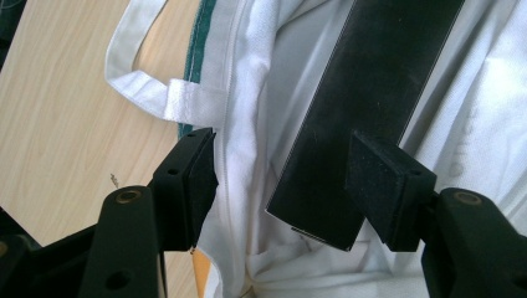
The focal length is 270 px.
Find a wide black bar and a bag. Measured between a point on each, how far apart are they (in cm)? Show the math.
Wide black bar: pixel (394, 34), depth ≈ 13.3 cm
Bag: pixel (256, 65), depth ≈ 17.3 cm
Gap across the image ≈ 6.9 cm
Depth gap = 17.3 - 13.3 = 4.0 cm
Distance = sqrt(gap across the image^2 + depth gap^2) = sqrt(6.9^2 + 4.0^2) = 8.0 cm
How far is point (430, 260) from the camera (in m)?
0.071
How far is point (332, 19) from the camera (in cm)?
19.7
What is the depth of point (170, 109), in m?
0.147
